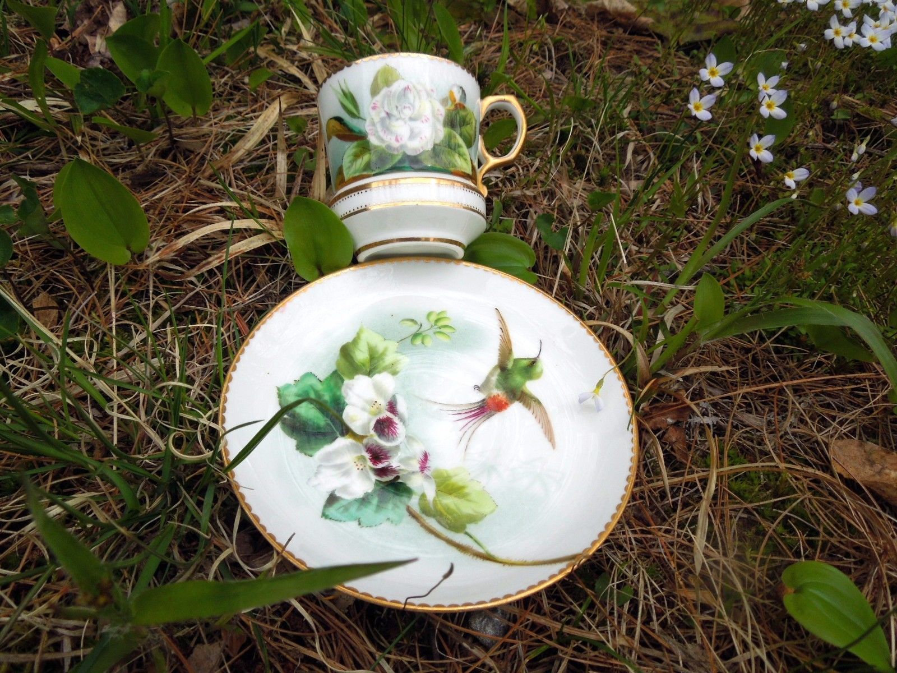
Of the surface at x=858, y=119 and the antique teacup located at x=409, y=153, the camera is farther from the surface at x=858, y=119.
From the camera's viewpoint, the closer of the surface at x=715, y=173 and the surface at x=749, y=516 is the surface at x=749, y=516.
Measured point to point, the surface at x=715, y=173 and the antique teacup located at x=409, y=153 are 17.6 cm apart.
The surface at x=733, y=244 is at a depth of 36.0 cm.
